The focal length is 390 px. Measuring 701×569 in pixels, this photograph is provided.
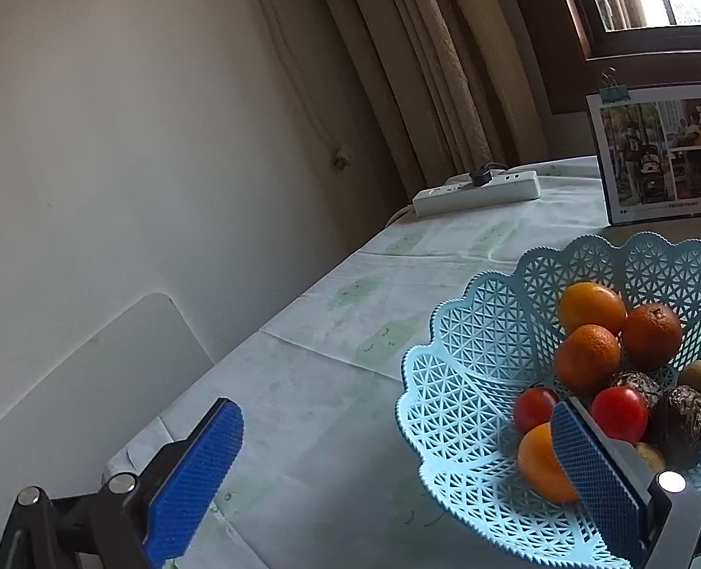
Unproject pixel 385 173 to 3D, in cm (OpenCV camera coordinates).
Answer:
(8.3, -27.6, 92.8)

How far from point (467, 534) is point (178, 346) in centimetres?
62.3

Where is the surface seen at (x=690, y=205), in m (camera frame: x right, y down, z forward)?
(0.347, -0.087, 0.276)

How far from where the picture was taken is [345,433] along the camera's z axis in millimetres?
246

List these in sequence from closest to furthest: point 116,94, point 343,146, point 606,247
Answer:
point 606,247, point 116,94, point 343,146

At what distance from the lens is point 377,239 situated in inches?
21.68

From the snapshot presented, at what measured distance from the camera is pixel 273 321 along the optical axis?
44.7cm

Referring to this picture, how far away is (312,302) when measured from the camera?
0.450 metres

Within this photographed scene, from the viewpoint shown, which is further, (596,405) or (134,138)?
(134,138)

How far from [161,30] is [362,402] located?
749mm

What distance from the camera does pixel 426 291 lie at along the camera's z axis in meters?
0.367

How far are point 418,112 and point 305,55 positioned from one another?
29.1 cm

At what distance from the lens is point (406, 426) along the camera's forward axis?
0.525 ft

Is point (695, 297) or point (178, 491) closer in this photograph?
point (178, 491)

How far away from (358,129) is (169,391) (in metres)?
0.707

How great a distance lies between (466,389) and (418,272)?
0.705ft

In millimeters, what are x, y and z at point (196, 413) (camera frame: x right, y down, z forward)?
(-152, 123, 339)

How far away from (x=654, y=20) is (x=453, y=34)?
536 mm

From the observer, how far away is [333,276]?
1.621ft

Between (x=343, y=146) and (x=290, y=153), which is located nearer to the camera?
(x=290, y=153)

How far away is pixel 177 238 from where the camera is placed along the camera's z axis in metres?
0.645

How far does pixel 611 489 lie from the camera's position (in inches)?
2.40

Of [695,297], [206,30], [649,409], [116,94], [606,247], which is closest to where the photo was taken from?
[649,409]
